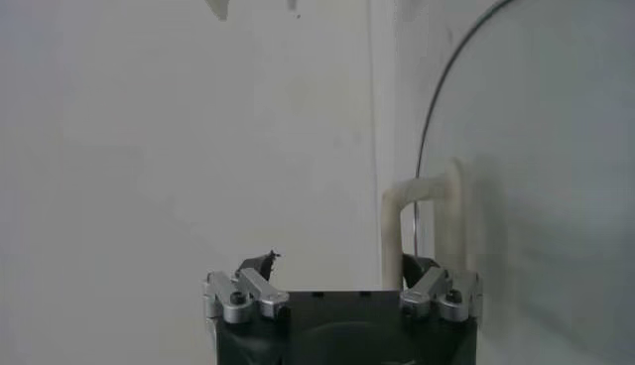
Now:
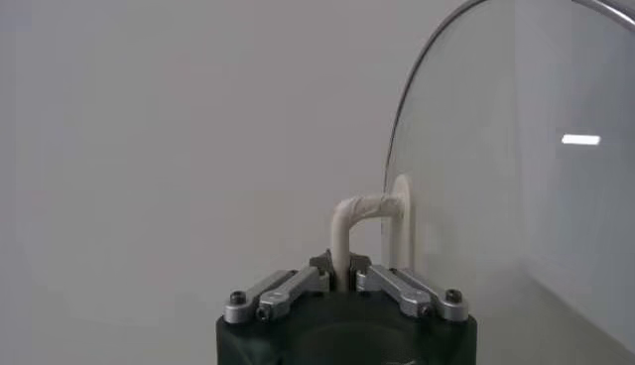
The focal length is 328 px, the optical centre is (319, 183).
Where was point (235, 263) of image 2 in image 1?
[67, 304]
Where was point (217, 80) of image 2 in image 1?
[75, 113]
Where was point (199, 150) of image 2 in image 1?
[45, 180]
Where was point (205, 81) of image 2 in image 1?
[62, 113]
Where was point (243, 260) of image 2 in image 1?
[77, 301]
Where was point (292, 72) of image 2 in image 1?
[153, 114]
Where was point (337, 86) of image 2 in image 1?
[196, 132]
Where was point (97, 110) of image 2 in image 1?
out of view
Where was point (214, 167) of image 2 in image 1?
[59, 198]
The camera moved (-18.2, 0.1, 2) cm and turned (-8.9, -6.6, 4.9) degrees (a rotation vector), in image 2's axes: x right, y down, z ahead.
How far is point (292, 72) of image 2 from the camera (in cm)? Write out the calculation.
Same point in image 1: (153, 114)
Lens distortion: small
Corrected for the turn = (153, 114) rotated by (8.9, 6.6, -4.9) degrees = (185, 77)
Shift in x = 185 - 292 = -107 px
Pixels from centre = 185 - 319 = -134 px
Depth = (focal length * move right - pixels from centre * move ahead) / shift = (328 * (-18.2) - (-134) * 2) / (-107) = (-5969.6 - (-268)) / (-107) = -5701.6 / (-107) = 53.3 cm
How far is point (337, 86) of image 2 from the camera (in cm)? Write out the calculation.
Same point in image 1: (196, 132)
Lens distortion: small
Corrected for the turn = (196, 132) rotated by (8.9, 6.6, -4.9) degrees = (228, 90)
Shift in x = 228 - 337 = -109 px
Pixels from centre = 228 - 319 = -91 px
Depth = (focal length * move right - pixels from centre * move ahead) / shift = (328 * (-18.2) - (-91) * 2) / (-109) = (-5969.6 - (-182)) / (-109) = -5787.6 / (-109) = 53.1 cm
